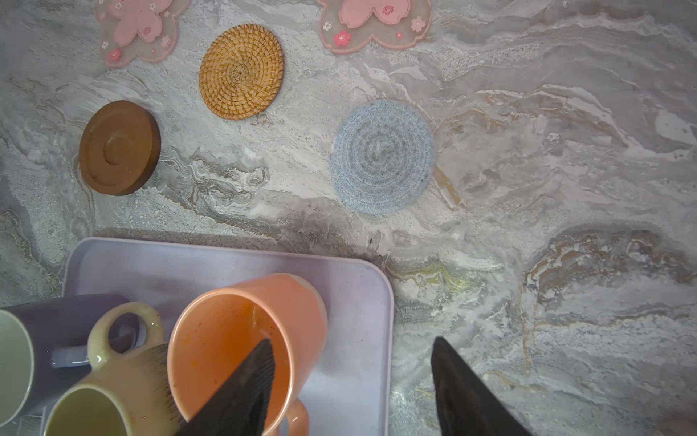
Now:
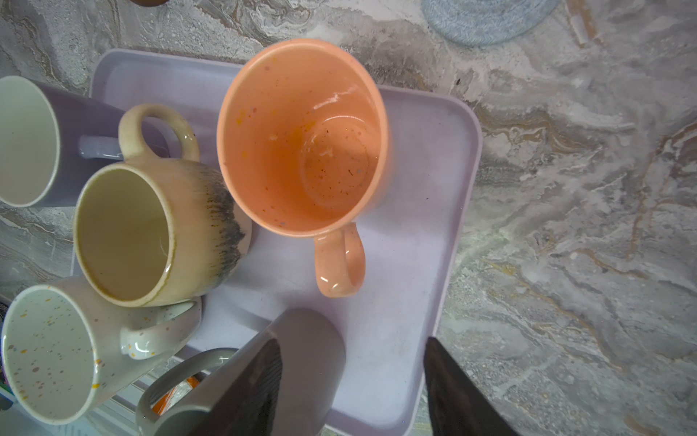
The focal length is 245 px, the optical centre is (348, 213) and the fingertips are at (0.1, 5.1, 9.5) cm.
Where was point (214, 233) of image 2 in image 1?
[172, 426]
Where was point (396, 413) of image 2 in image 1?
out of view
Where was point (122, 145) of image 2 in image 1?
[90, 357]
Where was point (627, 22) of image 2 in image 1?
[478, 191]
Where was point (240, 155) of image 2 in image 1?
[189, 366]
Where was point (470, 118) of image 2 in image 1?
[381, 276]
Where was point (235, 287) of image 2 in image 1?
out of view
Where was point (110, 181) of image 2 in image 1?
[77, 400]
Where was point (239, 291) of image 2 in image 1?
out of view
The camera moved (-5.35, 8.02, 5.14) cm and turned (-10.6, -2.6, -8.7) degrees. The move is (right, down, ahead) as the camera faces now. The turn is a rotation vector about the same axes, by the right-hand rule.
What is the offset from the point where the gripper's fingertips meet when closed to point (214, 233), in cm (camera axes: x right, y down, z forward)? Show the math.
Match in image 1: (172, 426)
Lens distortion: small, but non-square pixels can throw off triangulation
Depth by eye ≈ 16.6 cm
Right of the camera = (x - centre x) × depth / focal length = (214 - 348) × 16.6 / 245 = -9.1 cm
Down from the camera = (y - centre y) × depth / focal length = (233 - 213) × 16.6 / 245 = 1.4 cm
From the fingertips = (right, down, depth) - fingertips = (-9.1, 1.4, 16.6) - (0.1, 5.1, 9.5) = (-9.2, -3.7, 7.1) cm
Would the fingertips close on that exact spot? no
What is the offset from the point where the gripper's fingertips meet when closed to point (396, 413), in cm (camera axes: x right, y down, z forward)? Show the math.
Match in image 1: out of view, so can't triangulate
Depth by eye ≈ 20.9 cm
Right of the camera ≈ 4.1 cm
Down from the camera ≈ 15.9 cm
From the fingertips = (right, down, depth) - fingertips = (4.1, 15.9, 20.9) - (0.1, 5.1, 9.5) = (4.0, 10.8, 11.4) cm
Would the fingertips close on that exact spot? no
